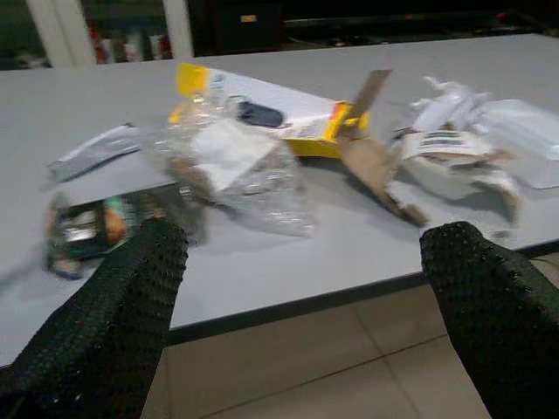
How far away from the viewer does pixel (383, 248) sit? Approximately 25.9 centimetres.
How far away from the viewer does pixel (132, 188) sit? Approximately 32.5 centimetres.
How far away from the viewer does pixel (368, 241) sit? Approximately 26.5 centimetres.
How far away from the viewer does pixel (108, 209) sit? Approximately 24.7 centimetres.
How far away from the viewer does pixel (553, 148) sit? Approximately 32.7 centimetres.
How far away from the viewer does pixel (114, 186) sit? Approximately 32.7 centimetres.
